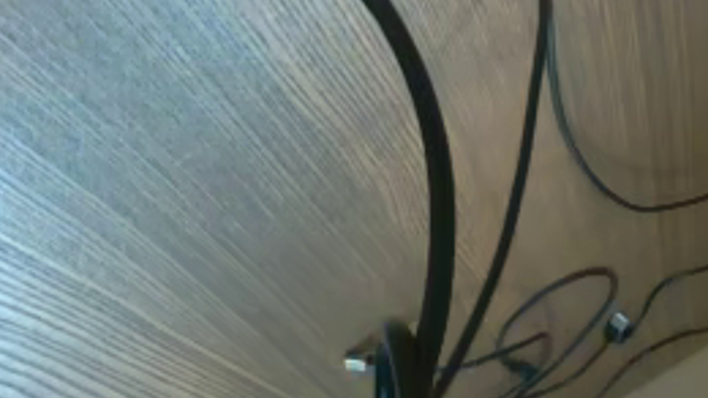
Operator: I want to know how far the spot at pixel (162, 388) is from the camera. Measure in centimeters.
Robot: About 47.8cm.
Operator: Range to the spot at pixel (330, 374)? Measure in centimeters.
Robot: About 54.9cm from the camera.
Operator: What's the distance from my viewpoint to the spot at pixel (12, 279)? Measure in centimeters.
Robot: Around 36.7cm.
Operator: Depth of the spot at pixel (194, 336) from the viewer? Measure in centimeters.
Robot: It's 45.3cm away.
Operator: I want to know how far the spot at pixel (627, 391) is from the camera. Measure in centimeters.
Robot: 83.6cm or so.
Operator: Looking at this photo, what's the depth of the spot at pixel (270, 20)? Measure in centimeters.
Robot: Depth: 31.7cm.
